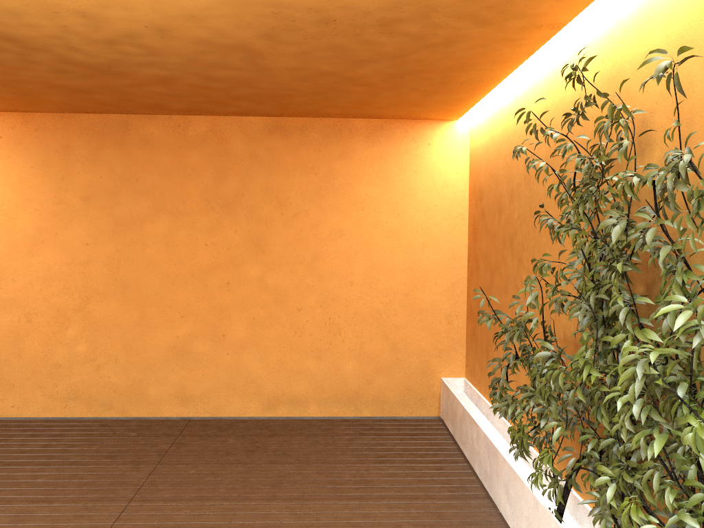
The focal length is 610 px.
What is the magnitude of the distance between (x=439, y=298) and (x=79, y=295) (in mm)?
3586

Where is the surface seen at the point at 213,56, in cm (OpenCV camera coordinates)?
(-91, -136, 399)

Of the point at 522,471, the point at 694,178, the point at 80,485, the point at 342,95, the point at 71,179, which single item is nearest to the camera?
the point at 694,178

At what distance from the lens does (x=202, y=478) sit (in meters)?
4.57

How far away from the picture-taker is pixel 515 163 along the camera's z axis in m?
4.61

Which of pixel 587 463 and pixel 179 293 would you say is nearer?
pixel 587 463

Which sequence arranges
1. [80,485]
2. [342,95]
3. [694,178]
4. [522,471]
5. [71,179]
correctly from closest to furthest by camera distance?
[694,178] → [522,471] → [80,485] → [342,95] → [71,179]

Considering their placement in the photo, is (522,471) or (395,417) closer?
(522,471)

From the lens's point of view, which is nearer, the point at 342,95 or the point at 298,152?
the point at 342,95

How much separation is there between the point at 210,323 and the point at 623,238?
4556 mm

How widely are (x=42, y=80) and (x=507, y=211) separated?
3.72 meters

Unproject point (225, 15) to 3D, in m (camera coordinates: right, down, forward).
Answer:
(-0.67, -1.32, 3.23)

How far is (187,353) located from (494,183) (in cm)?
339

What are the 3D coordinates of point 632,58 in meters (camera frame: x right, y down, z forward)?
(1.31, -0.96, 2.86)

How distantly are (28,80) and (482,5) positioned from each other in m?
3.53

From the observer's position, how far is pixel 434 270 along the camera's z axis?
616 cm

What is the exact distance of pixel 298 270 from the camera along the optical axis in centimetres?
610

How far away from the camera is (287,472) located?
469 cm

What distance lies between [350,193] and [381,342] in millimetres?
1528

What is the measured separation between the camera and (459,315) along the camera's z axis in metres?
6.19

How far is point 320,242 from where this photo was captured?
6.10m

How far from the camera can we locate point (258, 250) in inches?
239

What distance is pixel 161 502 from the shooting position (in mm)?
4145
